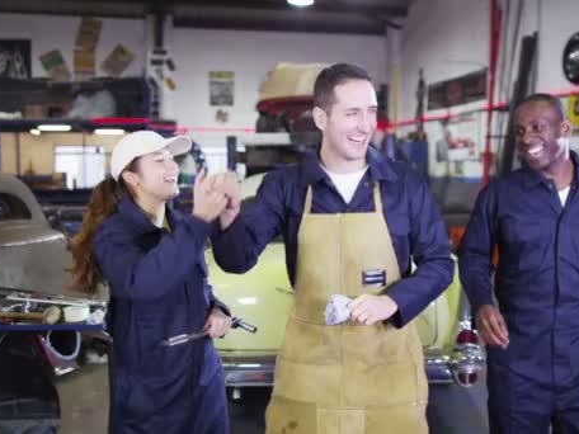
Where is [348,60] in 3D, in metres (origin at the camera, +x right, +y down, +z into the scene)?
(1.62, -4.31, 17.70)

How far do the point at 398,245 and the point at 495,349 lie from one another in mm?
717

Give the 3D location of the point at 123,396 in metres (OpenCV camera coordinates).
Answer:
(-0.60, 0.66, 2.37)

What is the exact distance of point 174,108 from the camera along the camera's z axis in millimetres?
17067

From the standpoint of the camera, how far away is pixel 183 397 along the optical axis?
2398 mm

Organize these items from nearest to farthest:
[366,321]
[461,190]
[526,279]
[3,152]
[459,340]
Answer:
[366,321] < [526,279] < [459,340] < [461,190] < [3,152]

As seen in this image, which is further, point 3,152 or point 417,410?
point 3,152

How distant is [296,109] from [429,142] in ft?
27.2

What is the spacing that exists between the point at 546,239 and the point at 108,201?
1662 millimetres

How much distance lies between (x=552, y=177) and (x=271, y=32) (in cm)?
1561

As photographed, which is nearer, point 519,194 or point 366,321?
point 366,321

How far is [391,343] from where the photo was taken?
84.3 inches

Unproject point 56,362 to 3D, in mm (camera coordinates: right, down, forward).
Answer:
(-1311, 818, 3670)

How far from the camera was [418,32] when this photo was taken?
1587 centimetres

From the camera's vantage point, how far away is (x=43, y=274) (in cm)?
495

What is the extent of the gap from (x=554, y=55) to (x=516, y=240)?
8512mm

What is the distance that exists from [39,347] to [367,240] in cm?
223

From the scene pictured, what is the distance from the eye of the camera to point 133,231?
90.2 inches

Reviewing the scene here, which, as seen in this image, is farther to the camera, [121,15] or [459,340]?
[121,15]

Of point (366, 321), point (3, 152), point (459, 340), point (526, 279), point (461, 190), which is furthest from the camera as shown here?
point (3, 152)

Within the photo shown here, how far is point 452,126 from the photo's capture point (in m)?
13.6

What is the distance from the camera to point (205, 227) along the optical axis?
204 centimetres

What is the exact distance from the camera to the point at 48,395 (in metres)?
3.75
